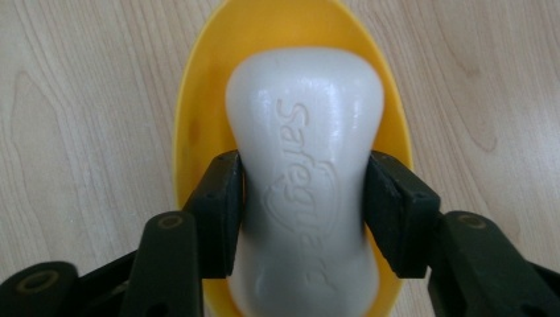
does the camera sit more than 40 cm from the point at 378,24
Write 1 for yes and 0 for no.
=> 0
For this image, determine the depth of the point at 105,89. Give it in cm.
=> 13.8
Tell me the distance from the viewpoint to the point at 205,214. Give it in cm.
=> 6.8
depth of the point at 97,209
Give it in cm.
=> 13.8
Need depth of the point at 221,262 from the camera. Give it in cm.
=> 7.0
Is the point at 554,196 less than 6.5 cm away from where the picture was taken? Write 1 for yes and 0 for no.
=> 0
